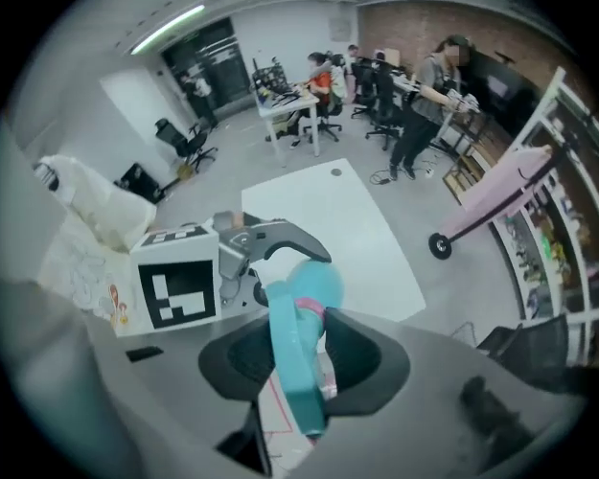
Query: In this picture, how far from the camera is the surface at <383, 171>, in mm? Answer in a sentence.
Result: The surface at <383, 171> is at a depth of 1641 mm.
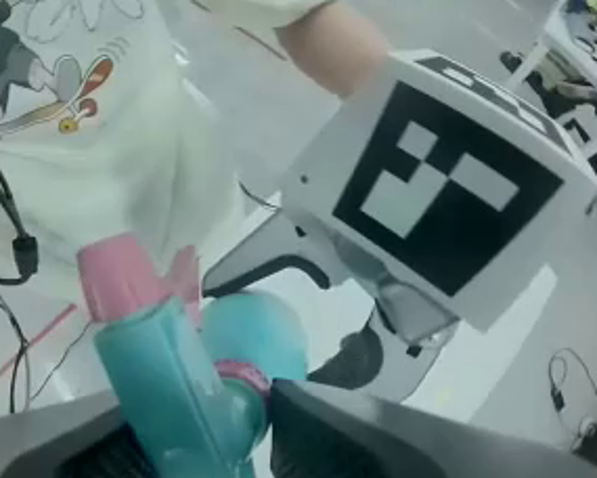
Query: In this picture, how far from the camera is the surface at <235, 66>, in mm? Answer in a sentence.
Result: The surface at <235, 66> is at a depth of 1719 mm.
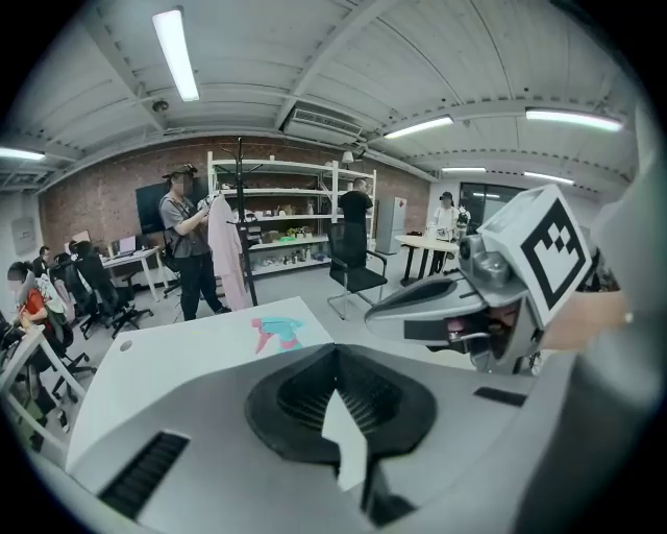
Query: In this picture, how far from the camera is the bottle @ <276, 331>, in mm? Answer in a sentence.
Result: The bottle @ <276, 331> is at a depth of 481 mm.
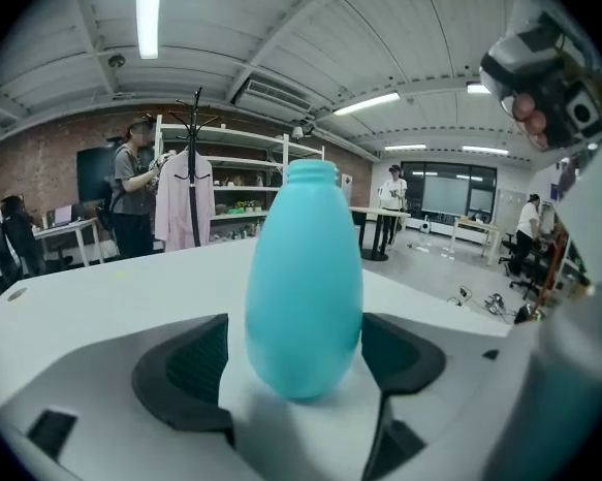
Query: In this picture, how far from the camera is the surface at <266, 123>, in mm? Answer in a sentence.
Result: The surface at <266, 123> is at a depth of 2880 mm.
